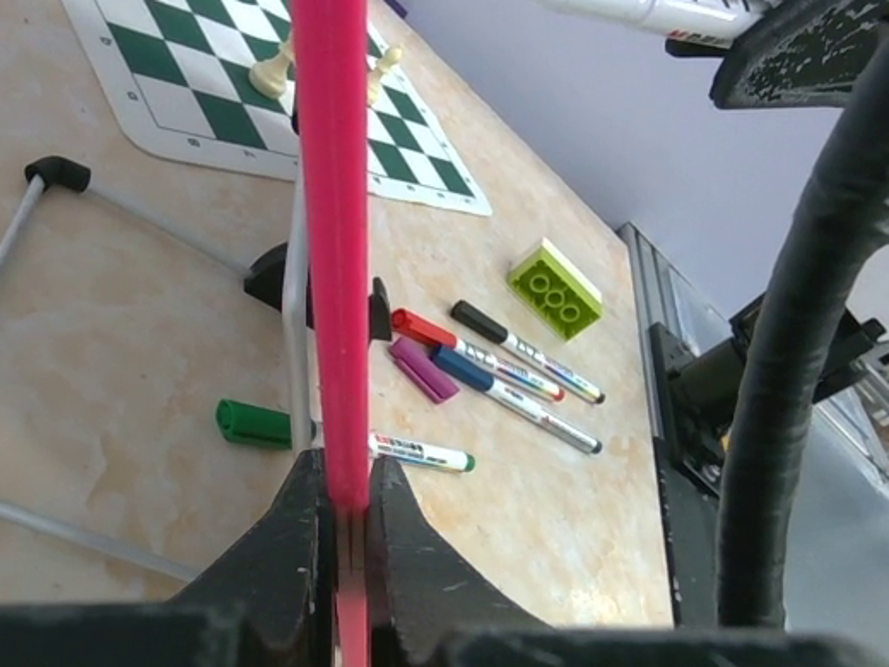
<question>Which way is the red strip from the fingertips, left or right, and how far? Report lengths in mm.</question>
<answer>left 2</answer>
